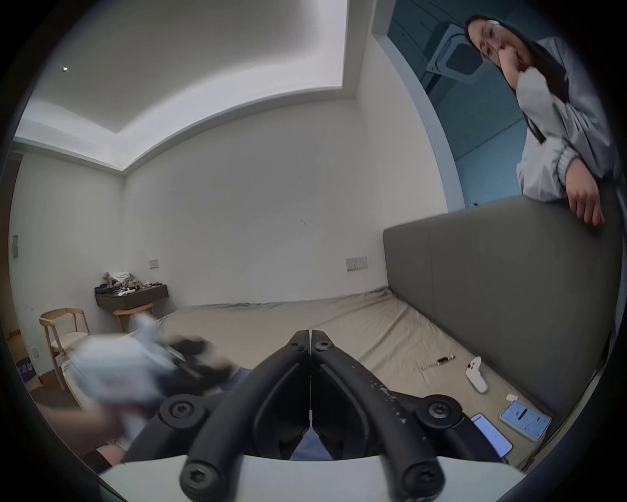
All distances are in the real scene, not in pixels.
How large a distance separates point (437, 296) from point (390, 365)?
0.365m

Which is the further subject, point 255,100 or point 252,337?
point 255,100

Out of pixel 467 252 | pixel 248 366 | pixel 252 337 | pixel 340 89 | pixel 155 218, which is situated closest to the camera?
pixel 467 252

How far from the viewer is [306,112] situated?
146.9 cm

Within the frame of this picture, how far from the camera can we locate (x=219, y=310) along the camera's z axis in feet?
4.750

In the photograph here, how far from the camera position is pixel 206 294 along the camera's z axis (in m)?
1.591

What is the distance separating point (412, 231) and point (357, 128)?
1.182 metres

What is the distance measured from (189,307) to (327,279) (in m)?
1.422

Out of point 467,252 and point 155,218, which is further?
point 155,218

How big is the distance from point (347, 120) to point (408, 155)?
3.064 ft

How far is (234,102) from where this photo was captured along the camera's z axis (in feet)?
4.641

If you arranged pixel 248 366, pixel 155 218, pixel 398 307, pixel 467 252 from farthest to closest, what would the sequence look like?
pixel 155 218 → pixel 398 307 → pixel 248 366 → pixel 467 252

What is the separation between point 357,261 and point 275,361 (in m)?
1.472

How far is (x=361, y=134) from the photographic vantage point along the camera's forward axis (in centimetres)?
144.6

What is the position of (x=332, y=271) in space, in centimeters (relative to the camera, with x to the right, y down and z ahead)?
(15.8, 16.0, 151.2)

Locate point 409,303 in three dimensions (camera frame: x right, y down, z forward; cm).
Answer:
(58.9, 32.0, 101.3)

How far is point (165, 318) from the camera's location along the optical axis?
48.30 inches

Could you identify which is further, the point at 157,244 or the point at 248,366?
the point at 157,244

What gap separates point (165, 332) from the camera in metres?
0.929

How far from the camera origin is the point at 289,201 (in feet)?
4.956

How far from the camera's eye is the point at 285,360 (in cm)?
7.5

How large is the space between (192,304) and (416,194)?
7.023 feet

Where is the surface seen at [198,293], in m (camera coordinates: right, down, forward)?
(-1.153, 0.424, 1.599)
